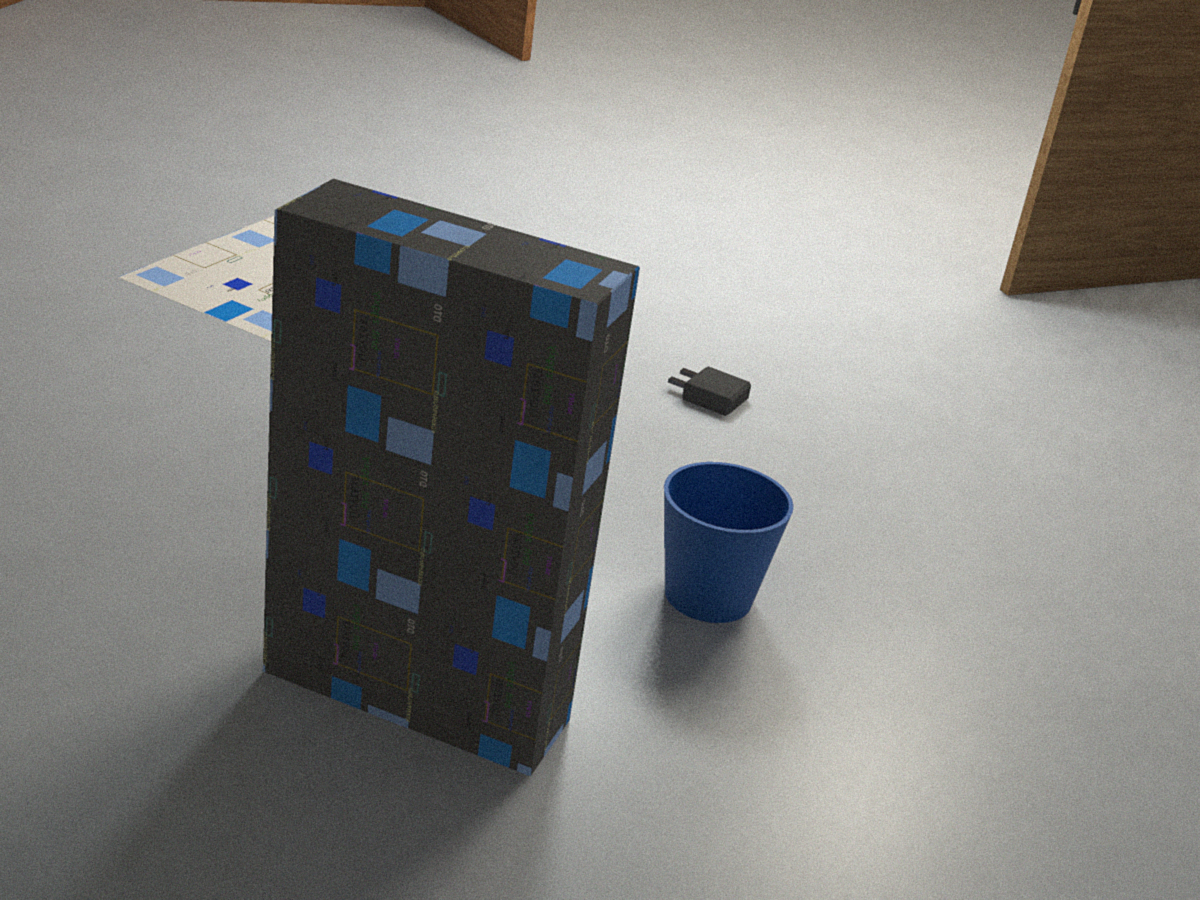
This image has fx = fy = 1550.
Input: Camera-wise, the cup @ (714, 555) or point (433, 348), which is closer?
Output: Point (433, 348)
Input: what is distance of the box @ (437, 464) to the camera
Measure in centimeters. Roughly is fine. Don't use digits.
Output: Eighty-three centimetres
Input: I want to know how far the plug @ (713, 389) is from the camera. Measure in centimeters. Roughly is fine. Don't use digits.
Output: One hundred thirty-one centimetres
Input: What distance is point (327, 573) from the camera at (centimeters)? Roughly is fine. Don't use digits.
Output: Eighty-nine centimetres
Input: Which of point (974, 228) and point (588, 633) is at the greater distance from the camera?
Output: Point (974, 228)
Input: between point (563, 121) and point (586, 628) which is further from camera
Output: Point (563, 121)
